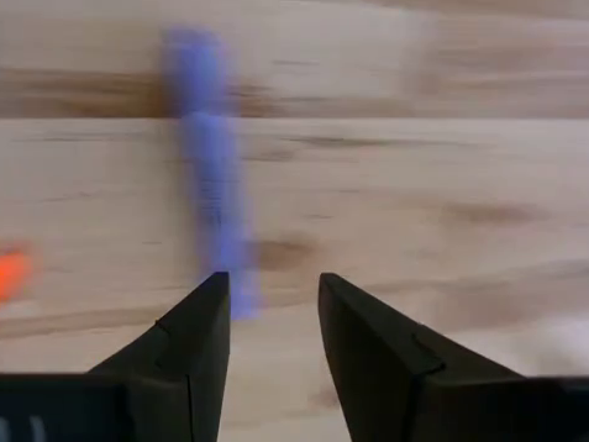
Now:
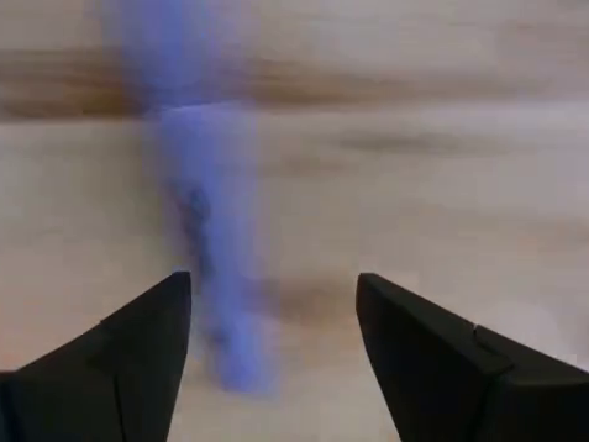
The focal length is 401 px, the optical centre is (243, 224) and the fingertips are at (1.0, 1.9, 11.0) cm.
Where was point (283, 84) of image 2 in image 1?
[253, 101]
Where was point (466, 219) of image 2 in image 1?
[377, 195]
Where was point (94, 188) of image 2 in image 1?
[127, 163]
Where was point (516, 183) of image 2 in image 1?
[407, 172]
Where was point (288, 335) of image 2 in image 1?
[264, 276]
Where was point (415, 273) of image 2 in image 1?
[346, 233]
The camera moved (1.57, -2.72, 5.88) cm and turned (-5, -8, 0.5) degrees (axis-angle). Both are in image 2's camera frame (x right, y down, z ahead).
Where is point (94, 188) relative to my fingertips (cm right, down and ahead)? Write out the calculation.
Same point in image 1: (127, 163)
Lens distortion: small
With the camera's turn undone = (127, 163) rotated by (5, 8, -0.5) degrees = (184, 130)
Disparity in x = 184 − 94 = 90 px
Pixels from centre = 184 − 243 = -59 px
Depth = (focal length × move right − pixels from centre × move ahead) / disparity = (401 × 1.57 − (-59) × 5.88) / 90 = (629.57 − (-346.92)) / 90 = 976.49 / 90 = 10.8 cm
Right of the camera = (x − centre x) × depth / focal length = (94 − 243) × 10.8 / 401 = -4.0 cm
Down from the camera = (y − centre y) × depth / focal length = (188 − 224) × 10.8 / 401 = -1.0 cm
Offset = (right, down, depth) − fingertips = (-4.0, -1.0, 10.8) − (1.0, 1.9, 11.0) = (-5.0, -2.9, -0.2) cm
Is that point where the fingertips would close? no
